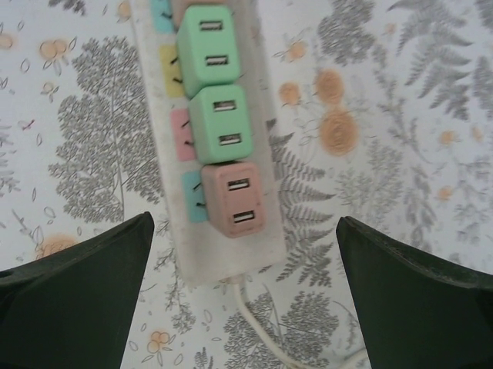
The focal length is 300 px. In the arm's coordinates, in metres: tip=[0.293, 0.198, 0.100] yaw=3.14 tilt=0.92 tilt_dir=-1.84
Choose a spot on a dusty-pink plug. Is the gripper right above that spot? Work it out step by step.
Dusty-pink plug: at (232, 200)
Spot straight below the gripper: (235, 218)
Gap right in the image ≈ -0.002 m
Gap up in the image ≈ 0.010 m
Image right, in the arm's axes = (cos(yaw), sin(yaw)) = (cos(3.14), sin(3.14)) = (-1.000, 0.002)
Image up, in the arm's axes = (-sin(yaw), cos(yaw)) = (-0.002, -1.000)
Move = gap right × image right + gap up × image up = -0.002 × (-1.000, 0.002) + 0.010 × (-0.002, -1.000) = (0.002, -0.010) m
Target = tip + move = (0.293, 0.198) + (0.002, -0.010) = (0.295, 0.188) m
Length of the move = √(0.002² + (-0.010)²) = 0.010 m
Lined up (within 0.02 m)? 0.010 < 0.02, so yes
